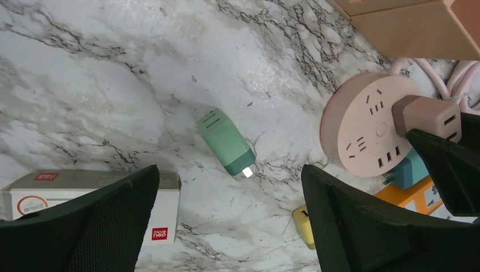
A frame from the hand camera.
1. Suppose a robot labels objects in order along a horizontal pass, and the green adapter located at (224,139) gets a later label than the brown adapter located at (429,114). Did it start at the left or right?
Right.
2. Trimming a strip off just one side edge, which side, right or left, would you crop to cut out the green adapter located at (224,139) but keep the round pink power strip?
Left.
3. Seen from the camera, would moving rightward make the gripper's sideways miss of the round pink power strip worse?
No.
4. Is less or more of the brown adapter located at (429,114) found on the photo's left half than on its right half?
Less.
